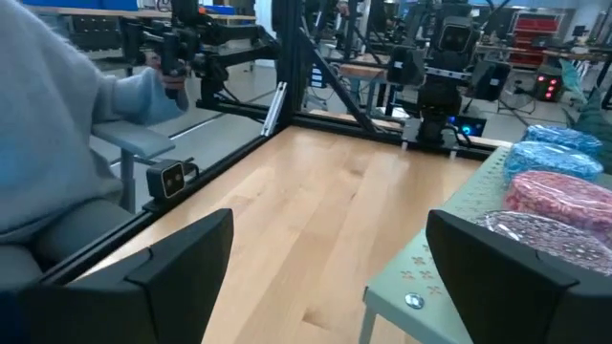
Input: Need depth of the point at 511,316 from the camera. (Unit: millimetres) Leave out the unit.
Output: 69
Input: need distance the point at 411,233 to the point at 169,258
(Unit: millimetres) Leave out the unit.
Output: 407
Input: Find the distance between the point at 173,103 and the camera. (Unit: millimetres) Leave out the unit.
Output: 770
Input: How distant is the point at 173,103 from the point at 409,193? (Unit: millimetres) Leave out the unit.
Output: 596
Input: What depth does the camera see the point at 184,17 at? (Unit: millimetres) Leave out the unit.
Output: 692
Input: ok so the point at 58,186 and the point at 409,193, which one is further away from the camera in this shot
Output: point at 58,186
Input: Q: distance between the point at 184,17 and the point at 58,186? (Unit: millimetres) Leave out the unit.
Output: 452
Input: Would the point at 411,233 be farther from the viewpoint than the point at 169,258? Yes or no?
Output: Yes
